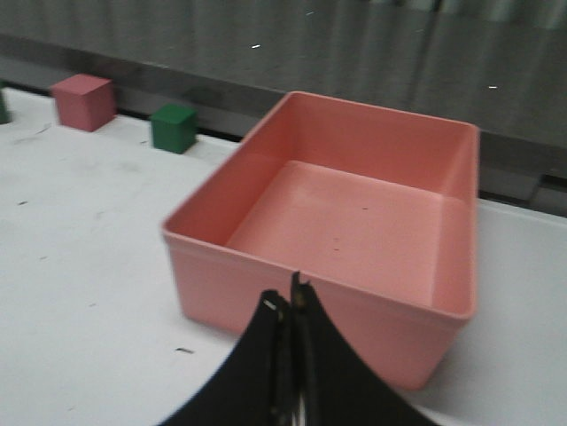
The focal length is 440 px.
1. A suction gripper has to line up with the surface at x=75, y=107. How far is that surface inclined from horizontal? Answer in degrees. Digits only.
89
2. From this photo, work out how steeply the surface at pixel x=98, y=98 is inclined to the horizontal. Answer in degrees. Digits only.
88
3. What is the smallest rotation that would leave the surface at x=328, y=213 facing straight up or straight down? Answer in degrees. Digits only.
1
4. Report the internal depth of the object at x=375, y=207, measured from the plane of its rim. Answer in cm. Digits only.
10
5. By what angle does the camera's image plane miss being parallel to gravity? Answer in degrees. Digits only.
38
